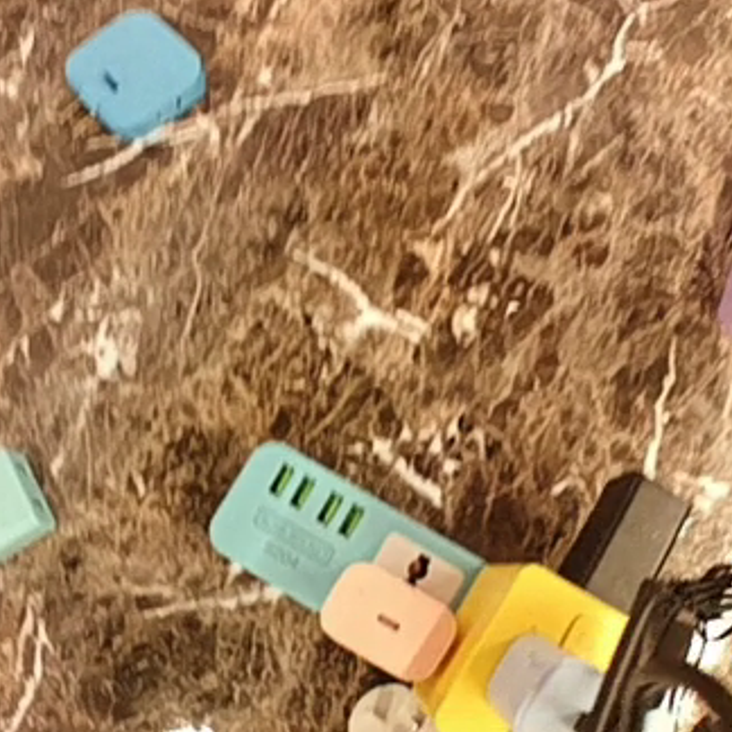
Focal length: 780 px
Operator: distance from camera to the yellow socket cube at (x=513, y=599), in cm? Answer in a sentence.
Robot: From the lens, the yellow socket cube at (x=513, y=599) is about 22.3 cm away.
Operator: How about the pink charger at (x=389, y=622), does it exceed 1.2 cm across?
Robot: Yes
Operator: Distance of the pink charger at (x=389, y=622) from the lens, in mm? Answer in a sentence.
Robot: Along the camera's viewing axis, the pink charger at (x=389, y=622) is 243 mm out.
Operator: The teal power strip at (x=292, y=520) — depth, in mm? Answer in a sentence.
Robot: The teal power strip at (x=292, y=520) appears at a camera distance of 295 mm.
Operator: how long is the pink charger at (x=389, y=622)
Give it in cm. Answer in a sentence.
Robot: Physically, the pink charger at (x=389, y=622) is about 4.2 cm in length.
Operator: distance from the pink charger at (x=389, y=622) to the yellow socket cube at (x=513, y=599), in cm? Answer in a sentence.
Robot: The actual distance between the pink charger at (x=389, y=622) and the yellow socket cube at (x=513, y=599) is close to 4.2 cm.
